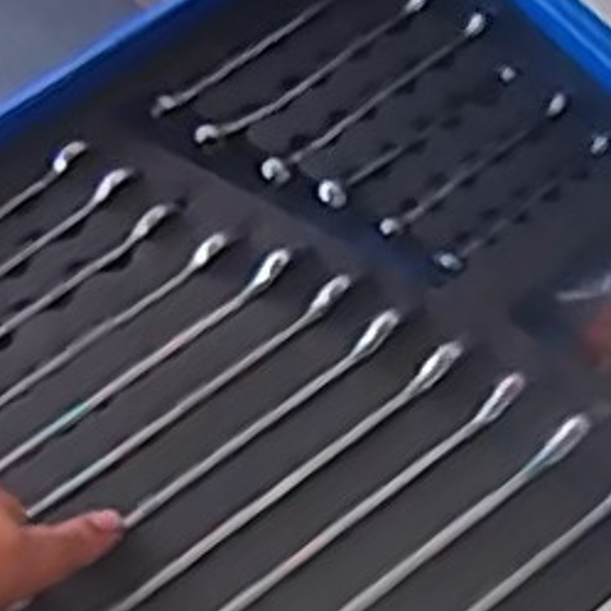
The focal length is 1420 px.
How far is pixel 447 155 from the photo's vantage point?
619 mm

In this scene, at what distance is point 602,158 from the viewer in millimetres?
616

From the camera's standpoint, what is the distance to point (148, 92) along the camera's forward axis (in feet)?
2.048

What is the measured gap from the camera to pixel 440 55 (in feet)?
2.098

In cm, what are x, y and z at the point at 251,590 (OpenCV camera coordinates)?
(-2.1, 10.8, 53.4)

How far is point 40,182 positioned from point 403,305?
0.165 meters

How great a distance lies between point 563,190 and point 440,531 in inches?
6.38

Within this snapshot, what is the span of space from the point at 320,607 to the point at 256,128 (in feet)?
0.699

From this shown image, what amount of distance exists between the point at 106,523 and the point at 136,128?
0.179 meters

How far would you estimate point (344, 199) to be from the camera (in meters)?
0.609

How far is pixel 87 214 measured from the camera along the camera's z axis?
599 millimetres

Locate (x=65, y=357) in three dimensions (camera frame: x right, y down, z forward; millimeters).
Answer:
(-98, 21, 572)

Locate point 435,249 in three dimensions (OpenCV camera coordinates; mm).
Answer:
(55, -24, 603)

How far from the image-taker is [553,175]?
61.5 centimetres

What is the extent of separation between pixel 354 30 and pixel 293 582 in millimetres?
256

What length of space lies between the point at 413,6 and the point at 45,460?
0.266 metres

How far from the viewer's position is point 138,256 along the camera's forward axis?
1.938ft

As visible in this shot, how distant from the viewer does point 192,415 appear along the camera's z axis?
562 millimetres
